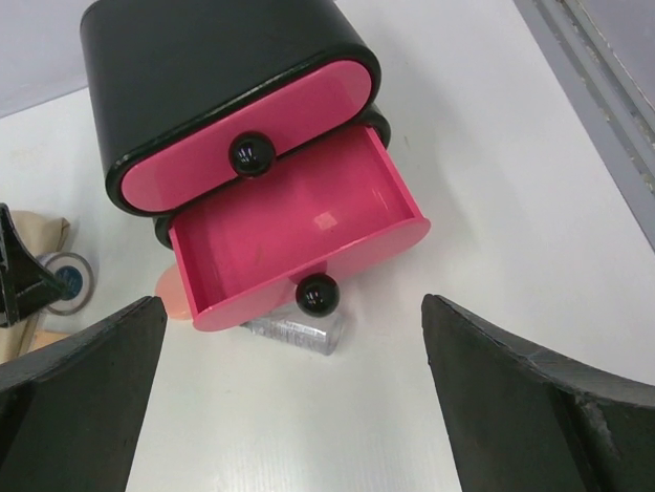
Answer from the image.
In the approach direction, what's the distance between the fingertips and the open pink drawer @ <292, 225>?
15.9 centimeters

